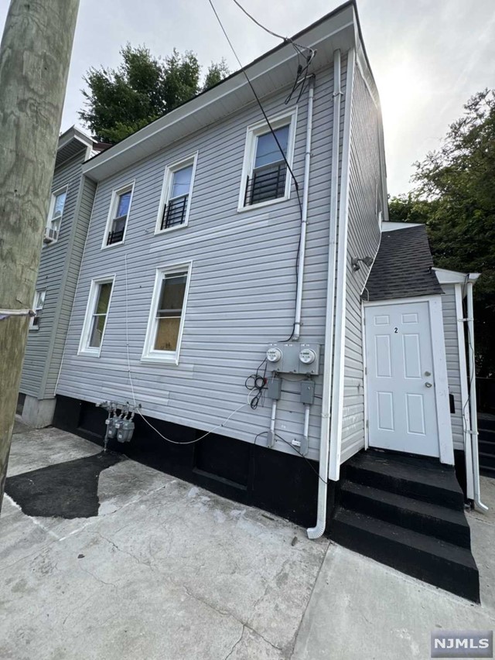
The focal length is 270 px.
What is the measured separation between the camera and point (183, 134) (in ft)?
18.1

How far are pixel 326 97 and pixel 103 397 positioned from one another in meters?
6.38

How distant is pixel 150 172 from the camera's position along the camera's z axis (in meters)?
6.06

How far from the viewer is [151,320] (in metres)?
5.07

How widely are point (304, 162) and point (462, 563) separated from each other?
15.7ft

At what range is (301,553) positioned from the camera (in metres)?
2.60

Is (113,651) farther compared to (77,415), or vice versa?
(77,415)

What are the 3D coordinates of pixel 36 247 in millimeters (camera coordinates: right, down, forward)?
(-848, -330, 1074)

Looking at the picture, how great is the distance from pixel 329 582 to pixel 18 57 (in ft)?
12.5

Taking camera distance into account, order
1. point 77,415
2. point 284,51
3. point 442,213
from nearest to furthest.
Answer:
point 284,51, point 77,415, point 442,213

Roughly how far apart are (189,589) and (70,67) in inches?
133

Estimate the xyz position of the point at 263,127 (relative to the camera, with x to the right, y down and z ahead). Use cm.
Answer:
(27, -343, 452)

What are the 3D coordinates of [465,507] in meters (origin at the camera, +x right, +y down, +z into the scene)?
(3.09, 2.51, 3.78)

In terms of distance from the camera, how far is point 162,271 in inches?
206

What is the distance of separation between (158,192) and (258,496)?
5.98m

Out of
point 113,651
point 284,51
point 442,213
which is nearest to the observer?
point 113,651

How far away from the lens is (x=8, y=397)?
101cm

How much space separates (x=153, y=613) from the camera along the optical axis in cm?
191

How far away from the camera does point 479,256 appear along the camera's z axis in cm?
879

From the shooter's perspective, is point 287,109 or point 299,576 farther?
point 287,109

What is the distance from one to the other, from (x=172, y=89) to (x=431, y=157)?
43.3 ft

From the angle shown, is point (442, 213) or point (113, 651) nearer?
point (113, 651)

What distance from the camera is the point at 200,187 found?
198 inches
